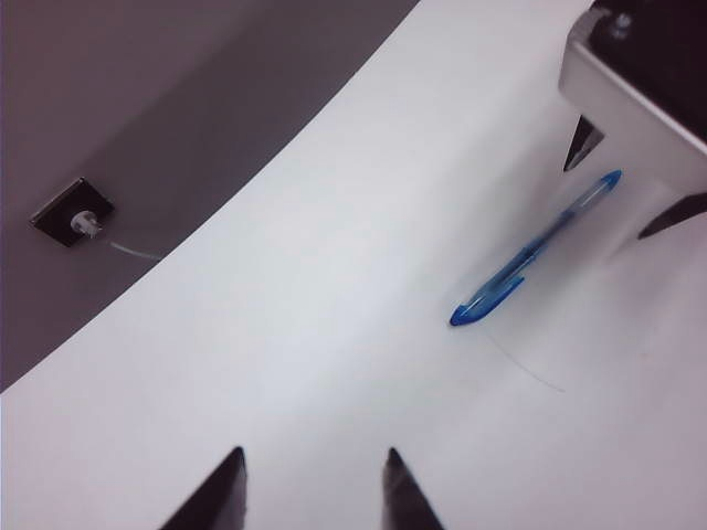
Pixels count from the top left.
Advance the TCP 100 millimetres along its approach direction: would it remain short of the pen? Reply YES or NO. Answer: YES
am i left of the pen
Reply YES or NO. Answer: YES
